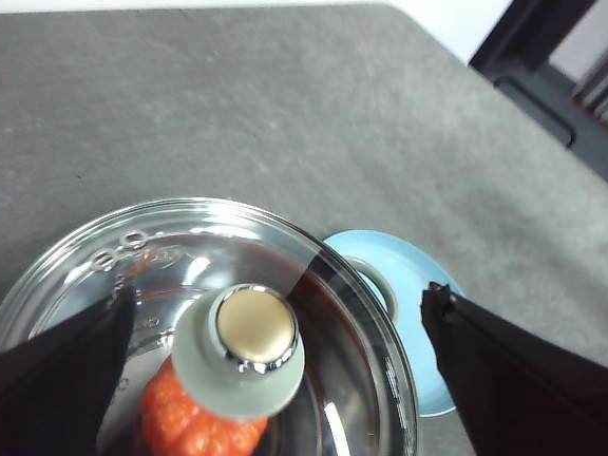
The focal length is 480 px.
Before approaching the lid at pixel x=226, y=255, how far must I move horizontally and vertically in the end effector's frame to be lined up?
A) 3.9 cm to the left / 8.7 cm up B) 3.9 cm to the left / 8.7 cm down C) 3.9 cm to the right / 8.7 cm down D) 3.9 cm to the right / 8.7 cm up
B
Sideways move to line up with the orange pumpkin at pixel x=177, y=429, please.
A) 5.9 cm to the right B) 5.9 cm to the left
B
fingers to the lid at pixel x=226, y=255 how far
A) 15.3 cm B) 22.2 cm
B
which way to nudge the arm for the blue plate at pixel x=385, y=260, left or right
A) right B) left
A
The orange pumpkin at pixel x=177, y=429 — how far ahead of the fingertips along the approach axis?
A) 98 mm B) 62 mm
A
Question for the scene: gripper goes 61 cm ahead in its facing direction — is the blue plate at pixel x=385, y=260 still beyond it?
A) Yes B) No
B
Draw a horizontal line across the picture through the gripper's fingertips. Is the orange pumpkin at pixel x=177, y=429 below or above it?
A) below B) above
A
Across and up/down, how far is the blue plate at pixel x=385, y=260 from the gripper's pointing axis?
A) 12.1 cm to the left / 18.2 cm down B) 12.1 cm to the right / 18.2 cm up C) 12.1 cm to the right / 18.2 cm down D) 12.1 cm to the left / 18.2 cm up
C
